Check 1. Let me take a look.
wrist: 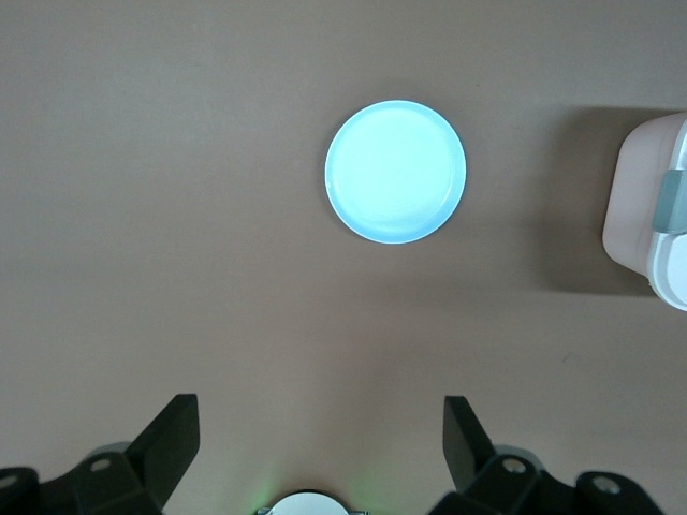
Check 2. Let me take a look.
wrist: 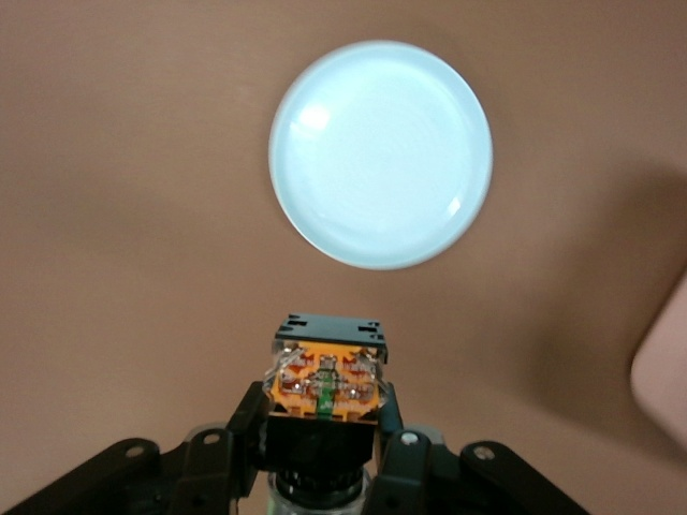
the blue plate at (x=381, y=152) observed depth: 36cm
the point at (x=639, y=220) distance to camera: 37cm
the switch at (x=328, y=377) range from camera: 13cm
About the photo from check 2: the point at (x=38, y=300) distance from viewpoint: 40cm
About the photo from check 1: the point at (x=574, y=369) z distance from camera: 63cm
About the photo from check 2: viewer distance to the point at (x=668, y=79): 35cm
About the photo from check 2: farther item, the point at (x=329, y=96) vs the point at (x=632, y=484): The point at (x=632, y=484)
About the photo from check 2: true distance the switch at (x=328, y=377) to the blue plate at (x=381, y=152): 27cm
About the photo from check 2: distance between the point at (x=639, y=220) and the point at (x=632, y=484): 27cm
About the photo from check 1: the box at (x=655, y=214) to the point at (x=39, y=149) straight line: 76cm
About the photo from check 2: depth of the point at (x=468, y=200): 36cm
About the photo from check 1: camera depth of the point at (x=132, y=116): 54cm
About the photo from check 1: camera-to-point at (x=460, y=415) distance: 13cm
